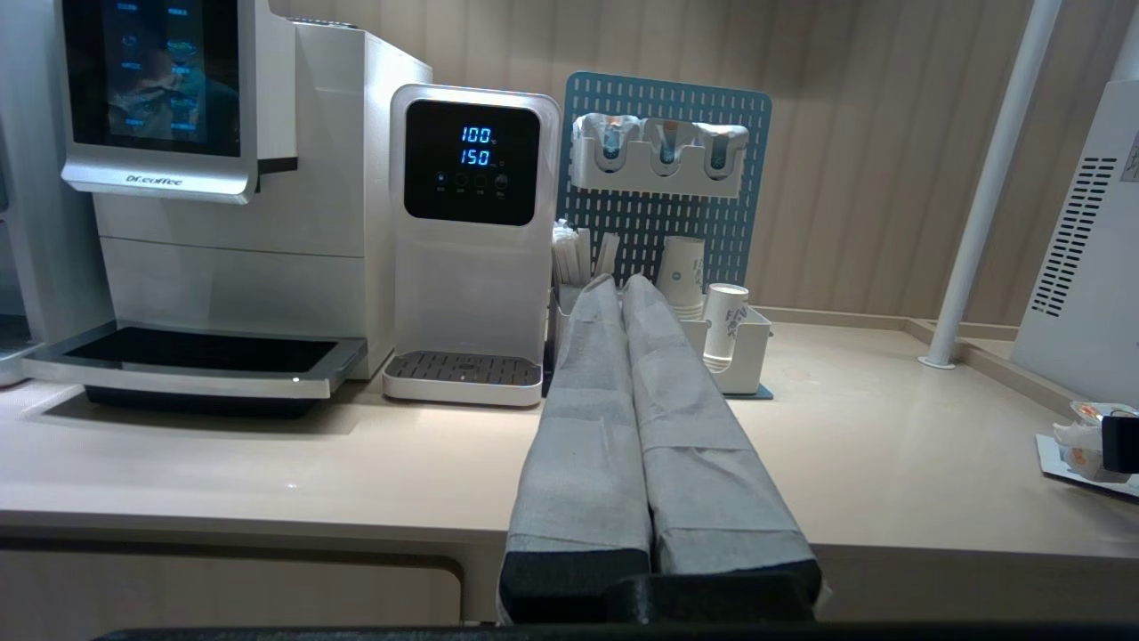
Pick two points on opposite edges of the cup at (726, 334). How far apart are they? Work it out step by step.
True size: about 10.8 cm
Endpoints: (726, 284), (726, 367)
Apparent size = 367 - 284 = 83 px
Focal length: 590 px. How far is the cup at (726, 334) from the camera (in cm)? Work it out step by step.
Depth = focal length * true size / apparent size = 590 * 10.8 / 83 = 76.8 cm
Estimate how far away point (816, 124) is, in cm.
106.6
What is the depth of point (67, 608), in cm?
47.4
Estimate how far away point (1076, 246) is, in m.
0.863
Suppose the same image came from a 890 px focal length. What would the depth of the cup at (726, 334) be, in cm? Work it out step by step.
Depth = focal length * true size / apparent size = 890 * 10.8 / 83 = 115.8 cm
